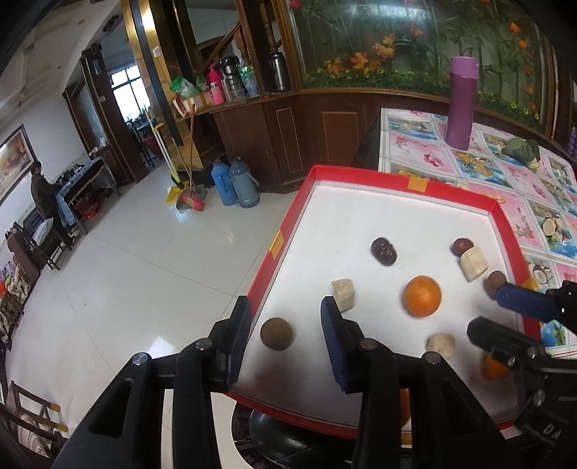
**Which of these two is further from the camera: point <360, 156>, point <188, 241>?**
point <188, 241>

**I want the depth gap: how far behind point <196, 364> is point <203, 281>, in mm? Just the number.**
1183

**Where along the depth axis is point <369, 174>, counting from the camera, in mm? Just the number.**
252

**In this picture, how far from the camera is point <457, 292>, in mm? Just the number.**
153

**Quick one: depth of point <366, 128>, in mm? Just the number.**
1187

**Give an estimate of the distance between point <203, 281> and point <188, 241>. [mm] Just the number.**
441

